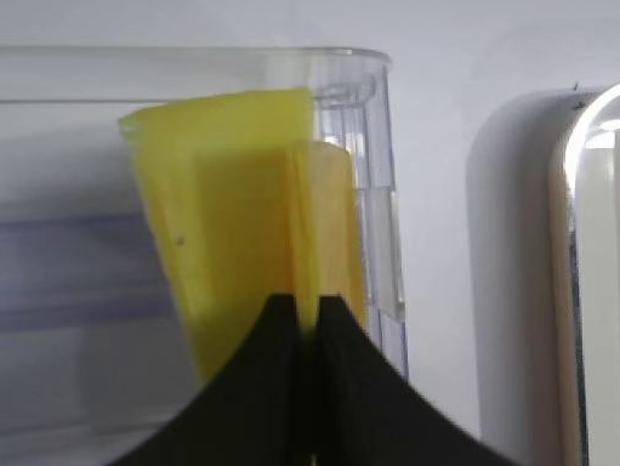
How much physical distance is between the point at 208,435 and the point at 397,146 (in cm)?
14.6

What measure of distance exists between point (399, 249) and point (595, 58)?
0.095 m

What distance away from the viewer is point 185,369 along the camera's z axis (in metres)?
0.197

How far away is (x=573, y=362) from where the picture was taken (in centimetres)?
20.0

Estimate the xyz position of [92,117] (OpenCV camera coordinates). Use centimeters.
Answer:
(-6.9, -3.7, 18.7)

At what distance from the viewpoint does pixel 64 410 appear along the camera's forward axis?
7.63 inches

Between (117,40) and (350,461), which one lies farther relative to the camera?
(117,40)

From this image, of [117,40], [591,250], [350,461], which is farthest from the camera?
[591,250]

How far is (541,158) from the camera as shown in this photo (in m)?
0.206

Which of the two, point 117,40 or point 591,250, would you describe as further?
point 591,250

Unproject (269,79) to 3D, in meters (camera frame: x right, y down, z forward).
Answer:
(-0.013, -0.051, 0.193)

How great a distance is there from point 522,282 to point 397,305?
0.045 meters

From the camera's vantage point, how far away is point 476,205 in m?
0.205

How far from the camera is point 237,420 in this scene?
0.074 meters

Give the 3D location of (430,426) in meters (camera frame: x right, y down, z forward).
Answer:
(0.014, 0.023, 0.073)

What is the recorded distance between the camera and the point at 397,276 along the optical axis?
0.204m

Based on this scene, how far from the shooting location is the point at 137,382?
196mm

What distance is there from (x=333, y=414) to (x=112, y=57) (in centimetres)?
14.8

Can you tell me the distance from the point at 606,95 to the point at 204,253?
136mm

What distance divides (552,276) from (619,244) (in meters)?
0.026

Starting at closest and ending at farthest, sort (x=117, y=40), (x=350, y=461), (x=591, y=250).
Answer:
(x=350, y=461) < (x=117, y=40) < (x=591, y=250)

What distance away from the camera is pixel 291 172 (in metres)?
0.122
